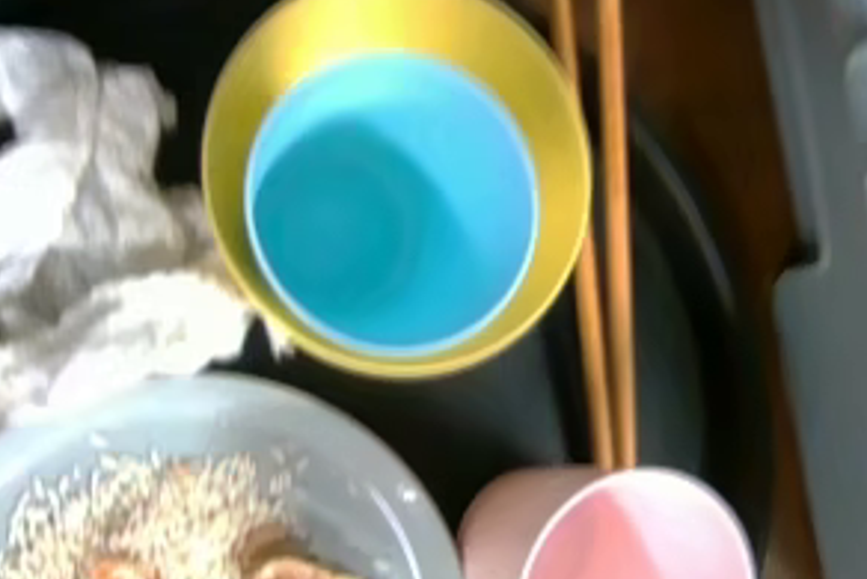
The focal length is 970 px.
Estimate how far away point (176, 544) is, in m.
0.30
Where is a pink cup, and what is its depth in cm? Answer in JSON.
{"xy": [607, 553], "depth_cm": 31.4}
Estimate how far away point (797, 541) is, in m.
0.39
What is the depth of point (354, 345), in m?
0.25
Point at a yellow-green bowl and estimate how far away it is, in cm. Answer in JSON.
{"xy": [381, 7], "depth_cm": 28.9}
